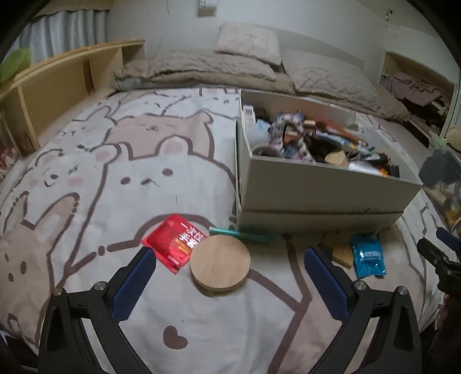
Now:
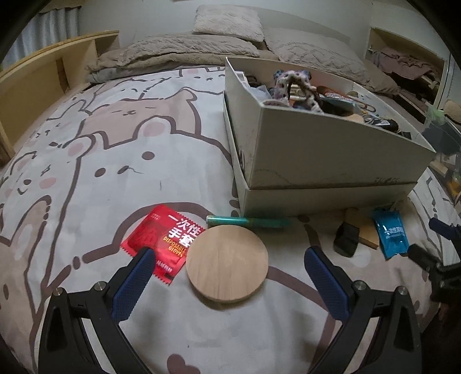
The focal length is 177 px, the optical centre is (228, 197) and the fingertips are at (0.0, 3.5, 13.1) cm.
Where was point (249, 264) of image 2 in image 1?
[235, 265]
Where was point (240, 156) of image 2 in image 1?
[239, 184]
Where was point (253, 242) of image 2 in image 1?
[241, 250]
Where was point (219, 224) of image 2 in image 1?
[217, 234]
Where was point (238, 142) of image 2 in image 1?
[239, 172]
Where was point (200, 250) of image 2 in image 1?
[201, 251]
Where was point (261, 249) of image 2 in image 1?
[246, 256]
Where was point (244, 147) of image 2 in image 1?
[241, 178]
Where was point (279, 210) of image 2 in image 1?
[267, 228]
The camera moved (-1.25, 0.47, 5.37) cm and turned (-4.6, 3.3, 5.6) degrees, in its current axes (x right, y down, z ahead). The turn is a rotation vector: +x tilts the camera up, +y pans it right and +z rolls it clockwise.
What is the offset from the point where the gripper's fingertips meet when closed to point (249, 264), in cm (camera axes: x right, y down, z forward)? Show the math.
In image 1: (235, 265)
Lens distortion: small
With the camera's turn undone = (235, 265) rotated by (4.6, -3.3, -5.6) degrees = (230, 249)
Shift in x = 230 − 249 = -19 px
Pixels from centre = 230 − 228 = 2 px
Depth = (focal length × move right − pixels from centre × move ahead) ÷ shift = (177 × (-1.25) − 2 × 5.37) ÷ (-19) = (-221.25 − 10.74) ÷ (-19) = -231.99 ÷ (-19) = 12.2 cm
Right of the camera ≈ 1.5 cm
Down from the camera ≈ 4.9 cm
Offset = (right, down, depth) − fingertips = (1.5, 4.9, 12.2) − (0.0, 3.5, 13.1) = (1.5, 1.4, -0.9) cm
Is that point where the fingertips would close? maybe
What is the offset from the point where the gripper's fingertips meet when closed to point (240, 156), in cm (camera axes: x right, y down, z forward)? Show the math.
In image 1: (239, 184)
Lens distortion: small
With the camera's turn undone = (239, 184) rotated by (4.6, -3.3, -5.6) degrees = (227, 169)
Shift in x = 227 − 240 = -13 px
Pixels from centre = 227 − 228 = -1 px
Depth = (focal length × move right − pixels from centre × move ahead) ÷ shift = (177 × (-1.25) − (-1) × 5.37) ÷ (-13) = (-221.25 − (-5.37)) ÷ (-13) = -215.88 ÷ (-13) = 16.6 cm
Right of the camera = (x − centre x) × depth ÷ focal length = (240 − 228) × 16.6 ÷ 177 = 1.1 cm
Down from the camera = (y − centre y) × depth ÷ focal length = (156 − 197) × 16.6 ÷ 177 = -3.8 cm
Offset = (right, down, depth) − fingertips = (1.1, -3.8, 16.6) − (0.0, 3.5, 13.1) = (1.1, -7.3, 3.5) cm
Is that point where the fingertips would close? no
